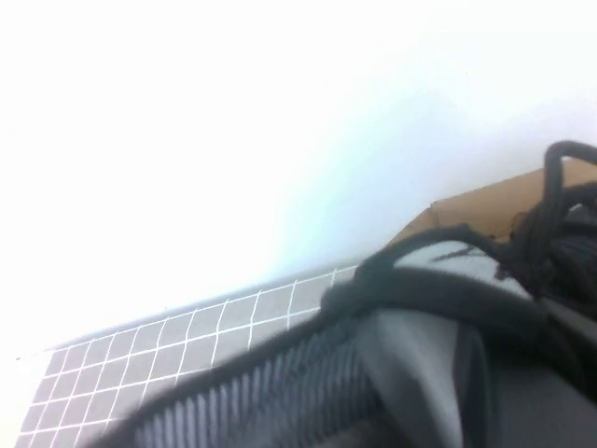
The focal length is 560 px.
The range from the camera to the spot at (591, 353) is 0.092 m.
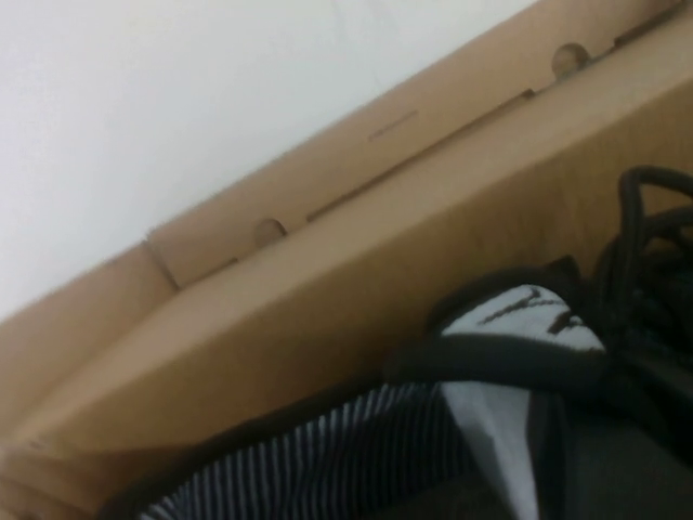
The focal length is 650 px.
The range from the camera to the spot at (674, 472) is 0.077 m.
